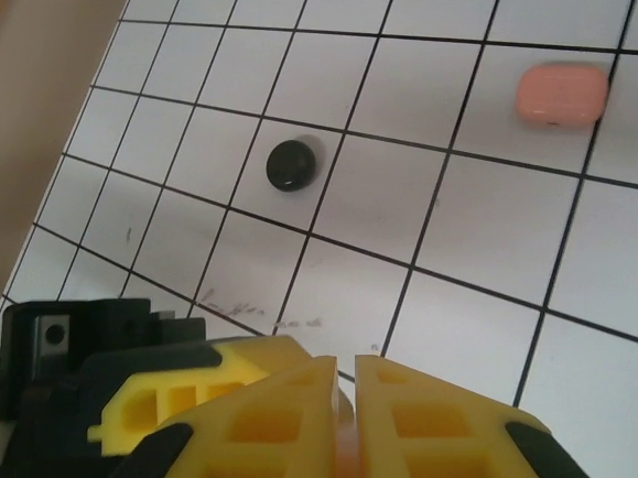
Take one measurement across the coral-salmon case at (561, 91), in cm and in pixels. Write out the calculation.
Real size ≈ 4.8 cm
Edge pixels: (561, 63), (561, 127)
Size in pixels = 127 − 63 = 64 px
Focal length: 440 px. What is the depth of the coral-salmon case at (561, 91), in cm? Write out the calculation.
Distance from the camera = focal length × real size / size in pixels = 440 × 4.8 / 64 = 33.0 cm
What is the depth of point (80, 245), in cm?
52.3
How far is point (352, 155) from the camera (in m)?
0.396
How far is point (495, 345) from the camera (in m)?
0.310
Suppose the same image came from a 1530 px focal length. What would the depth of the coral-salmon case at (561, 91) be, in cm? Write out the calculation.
Distance from the camera = focal length × real size / size in pixels = 1530 × 4.8 / 64 = 114.8 cm
